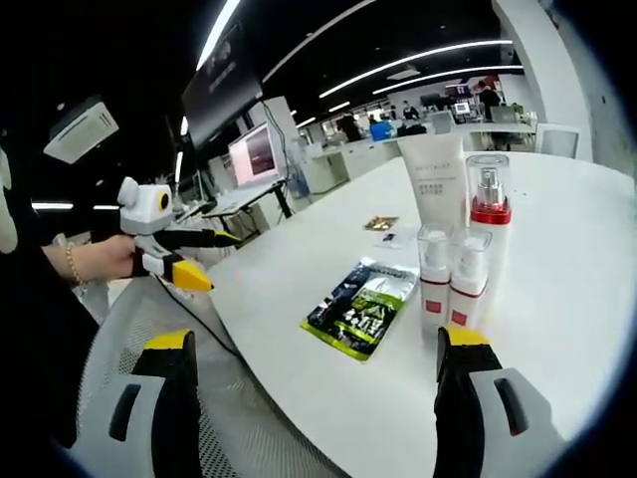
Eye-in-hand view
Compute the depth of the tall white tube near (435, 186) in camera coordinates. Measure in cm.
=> 16.1
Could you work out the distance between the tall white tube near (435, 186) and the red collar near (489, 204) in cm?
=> 5.3
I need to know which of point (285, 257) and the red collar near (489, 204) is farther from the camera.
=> point (285, 257)
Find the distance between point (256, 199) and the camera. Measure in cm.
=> 70.4
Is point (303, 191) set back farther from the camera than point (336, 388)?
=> Yes
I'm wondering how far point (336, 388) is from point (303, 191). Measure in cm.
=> 403.8
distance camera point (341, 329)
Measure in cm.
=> 24.3
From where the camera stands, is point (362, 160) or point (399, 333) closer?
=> point (399, 333)
